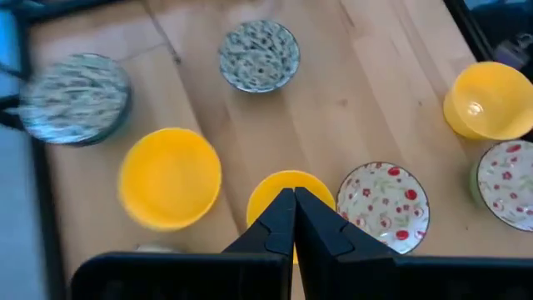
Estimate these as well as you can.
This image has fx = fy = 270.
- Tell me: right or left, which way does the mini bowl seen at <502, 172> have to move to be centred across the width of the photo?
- Left
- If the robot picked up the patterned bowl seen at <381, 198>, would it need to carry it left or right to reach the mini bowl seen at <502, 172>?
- Right
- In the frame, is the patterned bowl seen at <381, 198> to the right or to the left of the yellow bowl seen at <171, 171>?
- Right
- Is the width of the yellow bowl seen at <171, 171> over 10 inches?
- No
